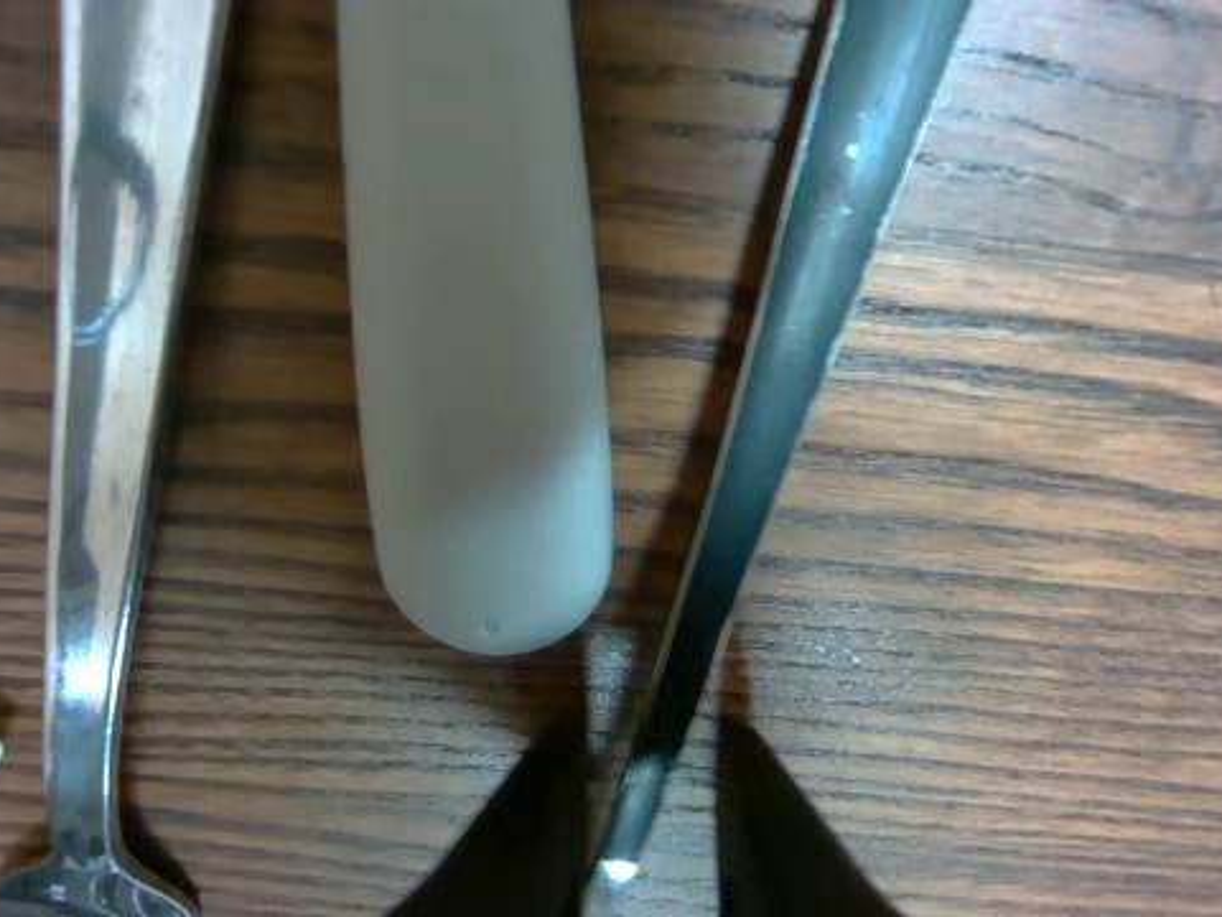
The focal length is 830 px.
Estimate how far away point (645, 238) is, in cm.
7.1
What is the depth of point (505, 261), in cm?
6.9
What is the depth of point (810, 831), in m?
0.067
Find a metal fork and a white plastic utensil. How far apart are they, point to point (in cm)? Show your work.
Metal fork: at (138, 42), depth ≈ 6.4 cm
White plastic utensil: at (467, 189), depth ≈ 6.7 cm
Difference across the image ≈ 2.7 cm
Depth difference = 6.7 − 6.4 = 0.3 cm
Distance = √(difference across the image² + depth difference²) = √(2.7² + 0.3²) = 2.7 cm
